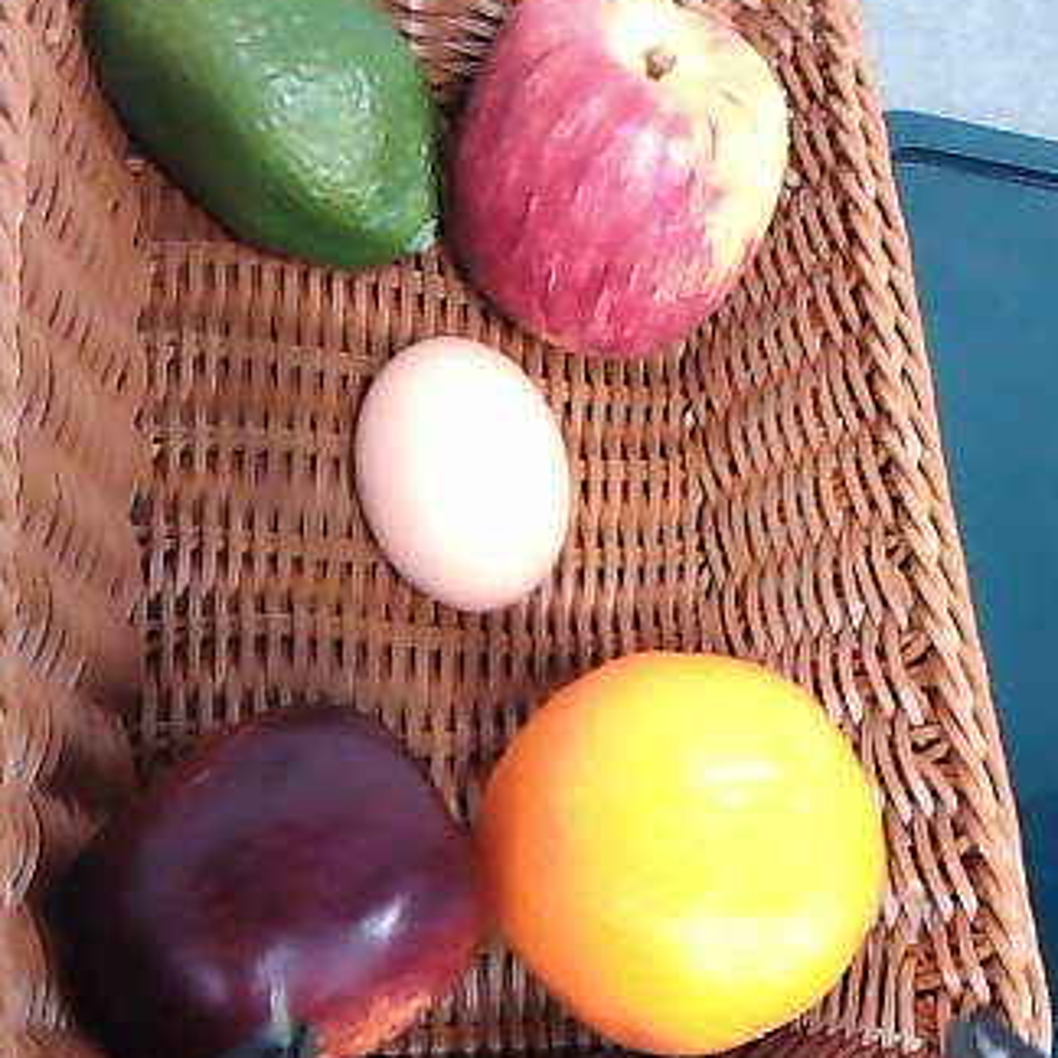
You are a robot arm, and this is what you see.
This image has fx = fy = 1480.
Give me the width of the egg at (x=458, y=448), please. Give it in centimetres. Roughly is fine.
Something like 4cm.
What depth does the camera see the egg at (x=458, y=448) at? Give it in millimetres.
The egg at (x=458, y=448) sits about 296mm away.
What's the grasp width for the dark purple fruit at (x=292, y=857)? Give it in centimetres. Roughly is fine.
The dark purple fruit at (x=292, y=857): about 7cm.
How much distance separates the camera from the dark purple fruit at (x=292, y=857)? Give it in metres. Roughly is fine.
Maybe 0.24m.
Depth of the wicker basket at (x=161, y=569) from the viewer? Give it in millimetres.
Depth: 304mm.
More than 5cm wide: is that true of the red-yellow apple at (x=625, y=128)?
yes
